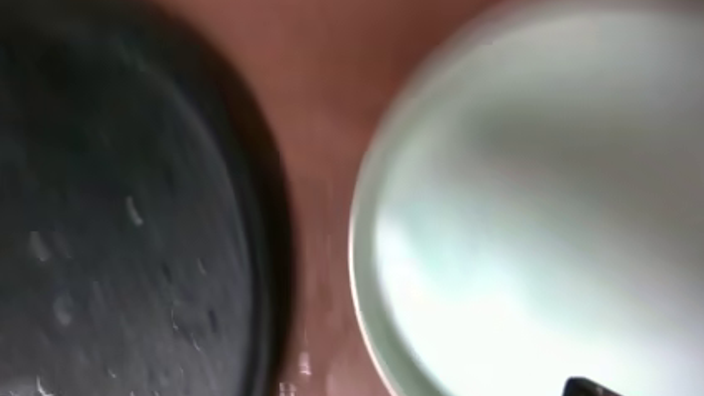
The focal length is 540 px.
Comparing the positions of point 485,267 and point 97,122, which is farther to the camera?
point 97,122

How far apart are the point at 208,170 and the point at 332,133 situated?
6.1 centimetres

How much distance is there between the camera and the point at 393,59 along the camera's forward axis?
0.843ft

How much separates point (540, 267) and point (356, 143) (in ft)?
0.31

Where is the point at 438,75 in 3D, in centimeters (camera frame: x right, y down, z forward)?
(3.3, -4.9, 22.7)

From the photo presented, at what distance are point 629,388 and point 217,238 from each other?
0.18 m

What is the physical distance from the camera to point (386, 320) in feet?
0.73

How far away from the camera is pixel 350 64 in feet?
0.85

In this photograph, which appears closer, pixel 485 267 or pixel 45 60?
pixel 485 267

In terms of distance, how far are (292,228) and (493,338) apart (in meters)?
0.10

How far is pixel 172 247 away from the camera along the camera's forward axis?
0.25 meters

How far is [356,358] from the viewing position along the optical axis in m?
0.23

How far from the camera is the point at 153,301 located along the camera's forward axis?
0.805 ft

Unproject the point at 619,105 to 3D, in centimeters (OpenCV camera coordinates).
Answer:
(10.5, -3.6, 23.5)

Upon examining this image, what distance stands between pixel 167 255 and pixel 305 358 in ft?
0.27

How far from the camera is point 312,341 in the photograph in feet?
0.78

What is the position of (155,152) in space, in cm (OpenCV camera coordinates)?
(-9.7, -2.3, 25.9)

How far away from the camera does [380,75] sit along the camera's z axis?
0.26 meters

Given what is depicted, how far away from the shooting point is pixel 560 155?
235mm

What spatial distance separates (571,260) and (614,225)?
0.070 ft
